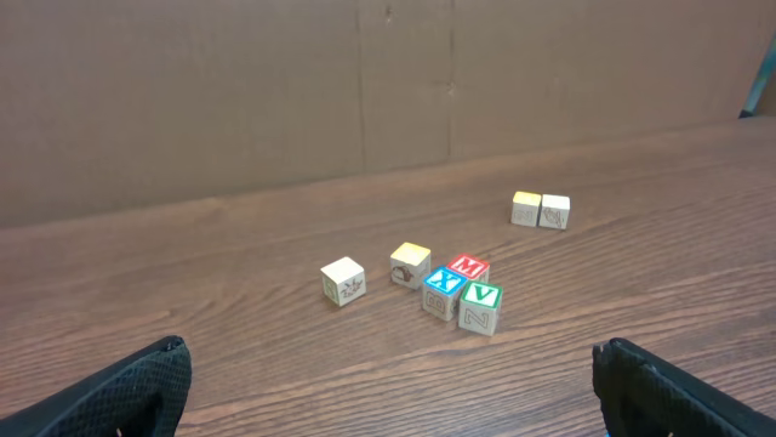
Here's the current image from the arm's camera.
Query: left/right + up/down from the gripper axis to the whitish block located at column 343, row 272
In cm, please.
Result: left: 4.2 cm / down: 13.1 cm
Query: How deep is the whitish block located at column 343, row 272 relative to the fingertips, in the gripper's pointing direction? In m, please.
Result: 0.233 m
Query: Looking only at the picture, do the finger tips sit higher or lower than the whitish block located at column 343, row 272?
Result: lower
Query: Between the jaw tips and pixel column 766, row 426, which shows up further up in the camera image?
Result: the jaw tips
